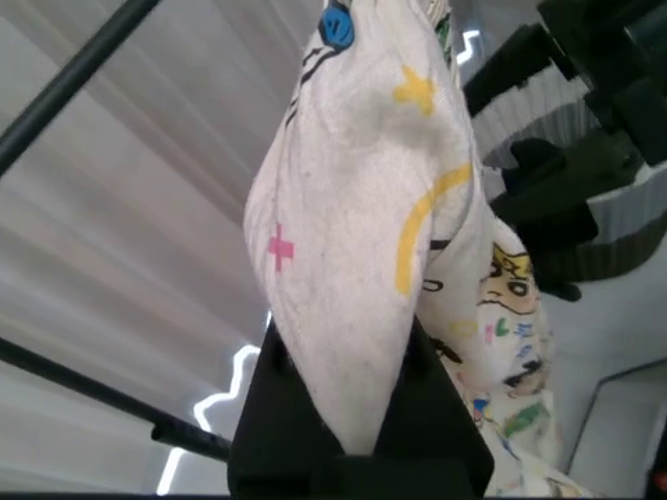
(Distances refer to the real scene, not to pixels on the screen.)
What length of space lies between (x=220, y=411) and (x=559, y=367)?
39.82 inches

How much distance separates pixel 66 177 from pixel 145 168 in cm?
17.5

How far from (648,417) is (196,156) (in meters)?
1.075

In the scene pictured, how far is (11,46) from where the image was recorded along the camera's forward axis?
0.774 m

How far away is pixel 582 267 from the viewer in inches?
46.86

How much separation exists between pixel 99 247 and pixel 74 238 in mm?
62

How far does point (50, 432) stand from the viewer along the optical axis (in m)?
1.062

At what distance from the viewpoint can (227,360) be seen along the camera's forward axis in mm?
1471

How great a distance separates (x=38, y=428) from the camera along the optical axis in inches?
40.81

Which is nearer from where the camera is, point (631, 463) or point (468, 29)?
point (631, 463)

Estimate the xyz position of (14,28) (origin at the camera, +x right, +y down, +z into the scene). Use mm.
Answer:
(-577, -403, 766)

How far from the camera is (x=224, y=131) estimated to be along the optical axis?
1154 mm

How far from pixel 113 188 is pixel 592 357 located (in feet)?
3.940

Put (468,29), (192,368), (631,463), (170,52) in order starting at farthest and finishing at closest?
(468,29)
(192,368)
(170,52)
(631,463)

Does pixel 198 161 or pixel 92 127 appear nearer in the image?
pixel 92 127

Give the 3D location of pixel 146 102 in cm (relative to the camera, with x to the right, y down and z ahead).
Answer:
(-42.2, -33.4, 98.7)

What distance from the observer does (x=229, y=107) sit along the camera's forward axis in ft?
3.748

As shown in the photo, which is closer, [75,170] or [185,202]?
[75,170]

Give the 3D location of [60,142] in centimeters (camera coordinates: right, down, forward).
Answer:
(-56.0, -22.2, 88.0)

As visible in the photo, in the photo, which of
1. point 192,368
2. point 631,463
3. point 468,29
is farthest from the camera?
point 468,29

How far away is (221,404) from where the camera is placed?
1475 mm

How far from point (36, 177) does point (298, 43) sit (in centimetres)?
73.7

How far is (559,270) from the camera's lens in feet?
3.935
